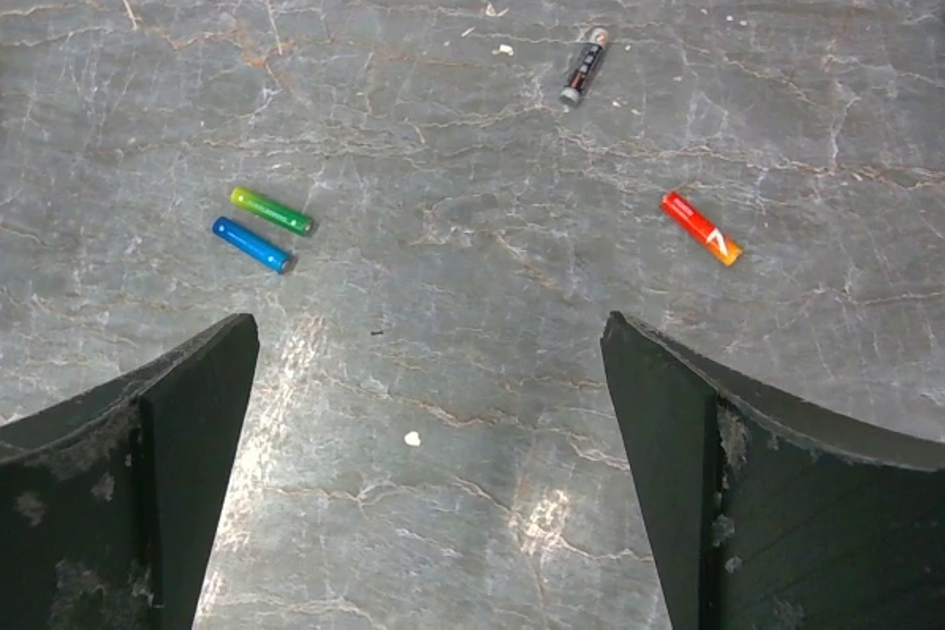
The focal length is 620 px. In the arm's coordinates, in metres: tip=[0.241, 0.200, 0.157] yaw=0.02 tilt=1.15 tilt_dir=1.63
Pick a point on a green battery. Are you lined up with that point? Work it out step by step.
Green battery: at (271, 209)
Going straight down, the gripper lands at: (459, 372)
Error right in the image ~ -0.090 m
Error up in the image ~ 0.080 m
Image right, in the arm's axes = (cos(yaw), sin(yaw)) = (cos(0.02), sin(0.02)) = (1.000, 0.020)
Image up, in the arm's axes = (-sin(yaw), cos(yaw)) = (-0.020, 1.000)
Move = error right * image right + error up * image up = -0.090 * (1.000, 0.020) + 0.080 * (-0.020, 1.000) = (-0.092, 0.078) m
New position = tip + move = (0.241, 0.200) + (-0.092, 0.078) = (0.149, 0.278) m
Distance to move = sqrt((-0.092)**2 + 0.078**2) = 0.121 m
Lined up (within 0.02 m)? 0.121 >= 0.02, so no
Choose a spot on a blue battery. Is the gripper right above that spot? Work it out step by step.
Blue battery: at (252, 244)
Going straight down, the gripper lands at: (459, 372)
Error right in the image ~ -0.100 m
Error up in the image ~ 0.063 m
Image right, in the arm's axes = (cos(yaw), sin(yaw)) = (cos(0.02), sin(0.02)) = (1.000, 0.020)
Image up, in the arm's axes = (-sin(yaw), cos(yaw)) = (-0.020, 1.000)
Move = error right * image right + error up * image up = -0.100 * (1.000, 0.020) + 0.063 * (-0.020, 1.000) = (-0.101, 0.061) m
New position = tip + move = (0.241, 0.200) + (-0.101, 0.061) = (0.140, 0.261) m
Distance to move = sqrt((-0.101)**2 + 0.061**2) = 0.118 m
Lined up (within 0.02 m)? 0.118 >= 0.02, so no
